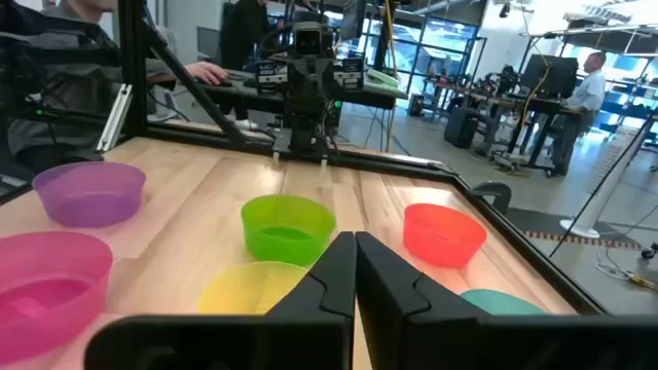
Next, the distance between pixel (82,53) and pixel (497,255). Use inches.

39 inches.

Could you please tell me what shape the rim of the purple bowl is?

Round

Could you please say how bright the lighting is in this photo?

Bright, with overexposed windows

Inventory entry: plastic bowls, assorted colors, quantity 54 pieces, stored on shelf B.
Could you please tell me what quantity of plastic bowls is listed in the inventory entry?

54 pieces

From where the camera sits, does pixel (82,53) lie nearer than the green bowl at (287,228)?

Nope.

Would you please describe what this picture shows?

Several colorful bowls sit on a light wooden tabletop in front of a black gripper, with robotic equipment, desks and people in a bright workspace behind them.

